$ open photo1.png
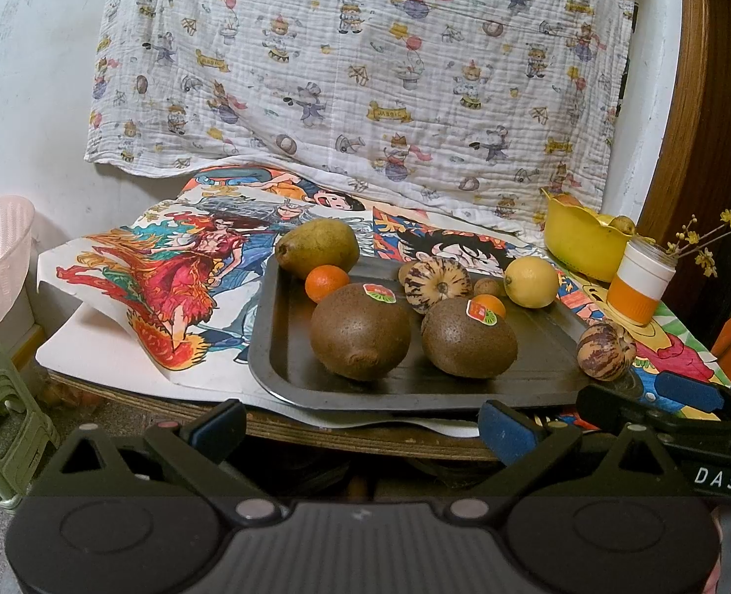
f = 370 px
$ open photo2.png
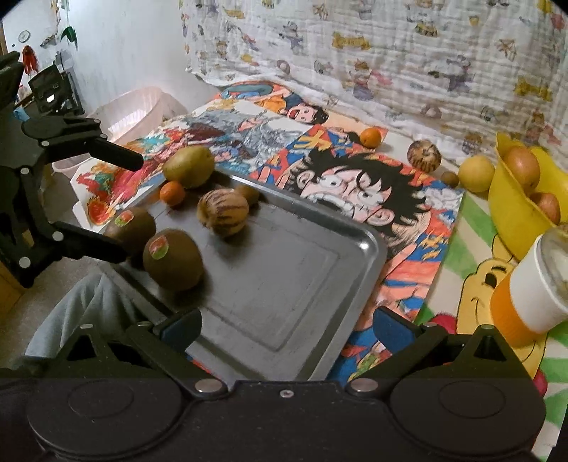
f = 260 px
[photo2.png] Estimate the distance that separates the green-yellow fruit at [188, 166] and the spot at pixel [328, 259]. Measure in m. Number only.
0.203
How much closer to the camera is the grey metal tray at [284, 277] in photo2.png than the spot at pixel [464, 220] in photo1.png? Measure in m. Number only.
0.352
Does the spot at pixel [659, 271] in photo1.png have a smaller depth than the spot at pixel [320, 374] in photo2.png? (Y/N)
N
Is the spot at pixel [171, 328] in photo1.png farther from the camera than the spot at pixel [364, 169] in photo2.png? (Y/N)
N
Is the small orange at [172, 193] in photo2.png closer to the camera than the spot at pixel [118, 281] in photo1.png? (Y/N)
N
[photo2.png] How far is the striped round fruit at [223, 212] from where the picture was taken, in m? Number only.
0.252
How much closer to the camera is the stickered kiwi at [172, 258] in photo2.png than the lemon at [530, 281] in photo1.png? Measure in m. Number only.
0.120
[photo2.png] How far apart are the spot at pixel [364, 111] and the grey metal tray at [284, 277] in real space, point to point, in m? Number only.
0.355
